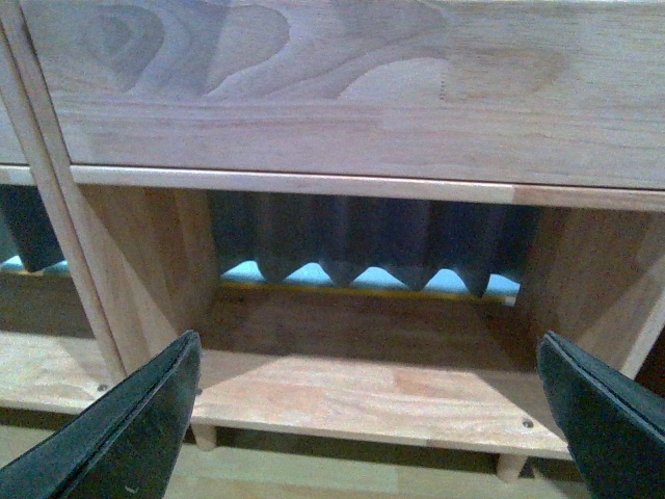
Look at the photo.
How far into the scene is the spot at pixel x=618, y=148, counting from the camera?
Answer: approx. 315 millimeters
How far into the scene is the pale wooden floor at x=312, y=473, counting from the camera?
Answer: approx. 635 millimeters
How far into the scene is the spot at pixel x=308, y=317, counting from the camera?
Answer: approx. 775 millimeters
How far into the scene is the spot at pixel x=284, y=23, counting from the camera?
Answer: approx. 290 millimeters
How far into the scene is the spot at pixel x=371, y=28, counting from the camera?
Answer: approx. 287 millimeters
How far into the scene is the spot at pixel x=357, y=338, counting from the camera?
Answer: approx. 717 millimeters
